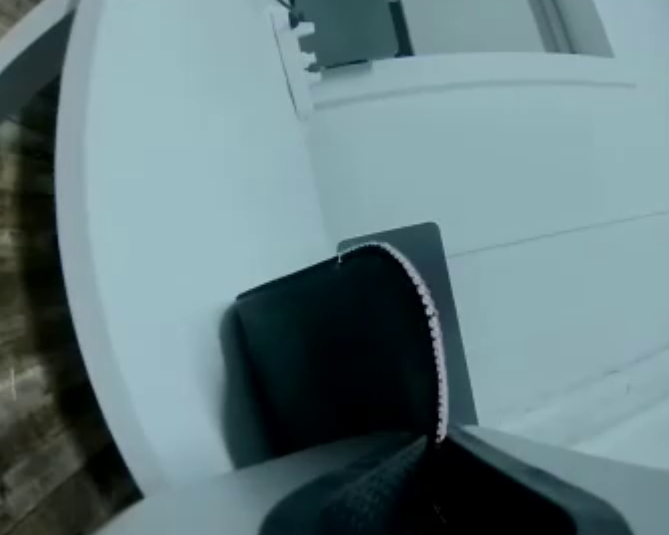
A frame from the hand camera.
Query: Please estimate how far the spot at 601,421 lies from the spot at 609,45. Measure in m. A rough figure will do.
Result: 1.42 meters
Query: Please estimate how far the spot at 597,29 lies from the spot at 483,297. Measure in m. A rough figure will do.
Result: 1.14 meters
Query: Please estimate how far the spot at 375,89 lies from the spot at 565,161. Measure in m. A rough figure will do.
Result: 0.61 meters
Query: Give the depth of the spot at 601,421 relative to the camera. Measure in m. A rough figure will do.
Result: 0.71 meters
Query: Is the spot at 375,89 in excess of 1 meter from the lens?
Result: Nope
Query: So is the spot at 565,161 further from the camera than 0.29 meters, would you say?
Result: Yep
